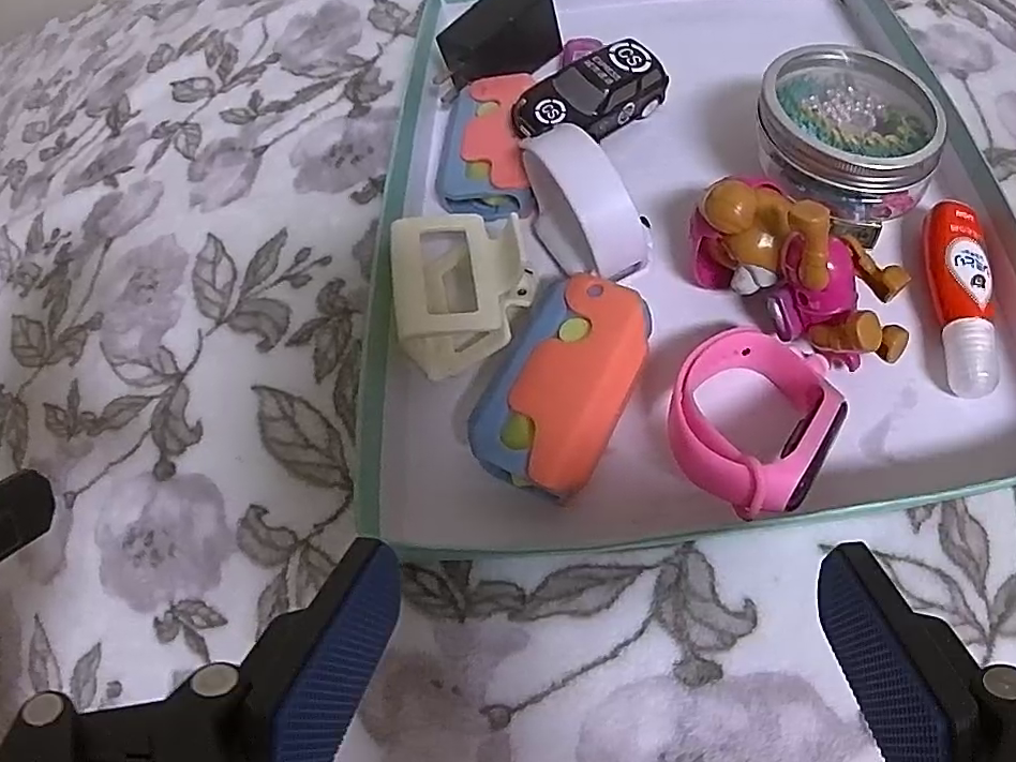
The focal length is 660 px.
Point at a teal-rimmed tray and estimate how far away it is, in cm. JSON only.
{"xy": [1006, 242], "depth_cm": 20.9}
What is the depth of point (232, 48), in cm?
35.5
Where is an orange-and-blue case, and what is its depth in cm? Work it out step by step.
Position in the image: (561, 390)
Edge pixels: (511, 483), (610, 282)
Size in pixels = √((610 − 511)² + (483 − 282)²) = 224 px
Physical size ≈ 7.0 cm
Distance from the camera = focal length × physical size ÷ size in pixels = 660 × 7.0 ÷ 224 = 20.6 cm
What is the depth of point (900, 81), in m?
0.211
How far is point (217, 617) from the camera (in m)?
0.191
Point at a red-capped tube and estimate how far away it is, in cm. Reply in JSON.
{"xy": [960, 293], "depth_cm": 20.1}
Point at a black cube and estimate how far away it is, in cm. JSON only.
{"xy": [502, 31], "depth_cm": 26.2}
